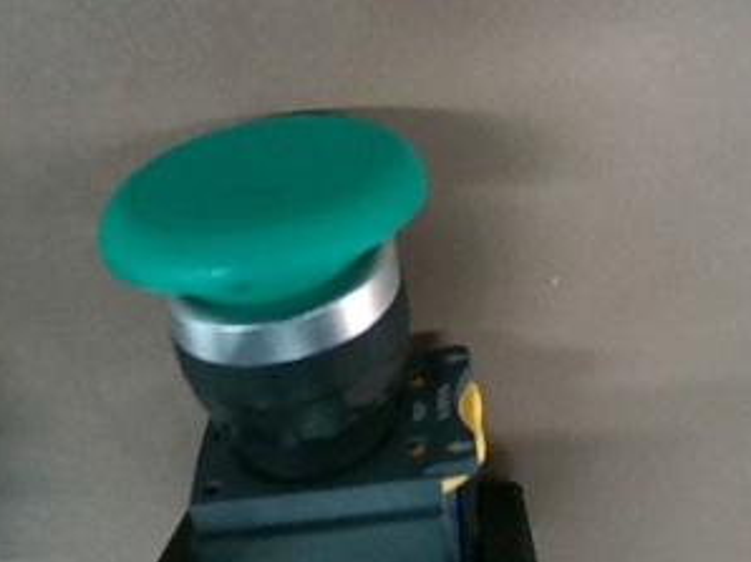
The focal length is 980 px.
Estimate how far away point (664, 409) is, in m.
0.15
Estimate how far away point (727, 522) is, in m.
0.16
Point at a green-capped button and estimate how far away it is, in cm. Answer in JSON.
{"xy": [253, 215], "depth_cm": 11.3}
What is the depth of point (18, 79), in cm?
13.2
